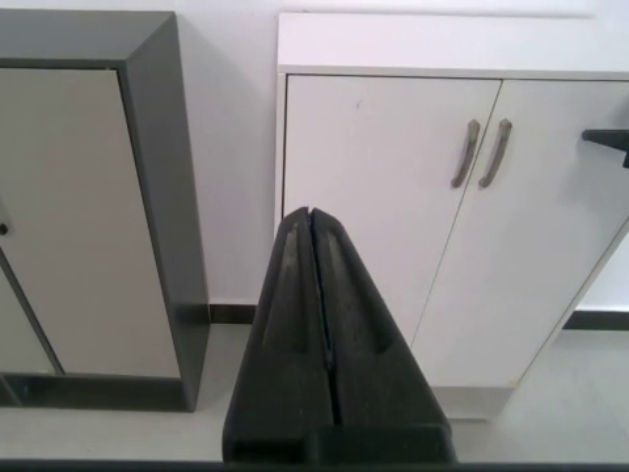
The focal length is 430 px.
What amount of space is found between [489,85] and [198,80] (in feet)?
1.572

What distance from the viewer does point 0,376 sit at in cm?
84.0

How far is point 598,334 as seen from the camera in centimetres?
116.5

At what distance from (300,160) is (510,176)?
0.270 meters

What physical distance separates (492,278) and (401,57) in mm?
370

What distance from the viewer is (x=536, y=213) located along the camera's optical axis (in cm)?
62.1

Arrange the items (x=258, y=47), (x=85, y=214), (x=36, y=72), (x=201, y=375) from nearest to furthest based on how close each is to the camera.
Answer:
(x=36, y=72) → (x=85, y=214) → (x=258, y=47) → (x=201, y=375)

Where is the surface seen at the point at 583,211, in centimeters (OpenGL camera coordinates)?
(35.9, 3.2, -62.1)

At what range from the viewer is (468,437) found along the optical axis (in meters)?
0.962

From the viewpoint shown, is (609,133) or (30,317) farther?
(30,317)

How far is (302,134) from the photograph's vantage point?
53.1cm

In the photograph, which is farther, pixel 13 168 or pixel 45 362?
pixel 45 362

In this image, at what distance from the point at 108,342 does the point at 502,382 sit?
2.506ft

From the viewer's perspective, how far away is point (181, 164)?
0.749 m

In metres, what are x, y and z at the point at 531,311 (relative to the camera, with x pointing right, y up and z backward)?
(0.354, -0.125, -0.751)

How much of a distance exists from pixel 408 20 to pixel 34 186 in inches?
23.50

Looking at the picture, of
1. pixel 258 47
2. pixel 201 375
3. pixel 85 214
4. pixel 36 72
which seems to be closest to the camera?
pixel 36 72

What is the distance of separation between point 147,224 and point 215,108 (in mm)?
287

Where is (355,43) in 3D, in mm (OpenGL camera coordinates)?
(50, 243, -561)

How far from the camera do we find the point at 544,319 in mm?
766

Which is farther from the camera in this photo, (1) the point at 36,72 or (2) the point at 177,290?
(2) the point at 177,290

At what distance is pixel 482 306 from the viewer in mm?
741

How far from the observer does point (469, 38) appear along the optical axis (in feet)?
1.952
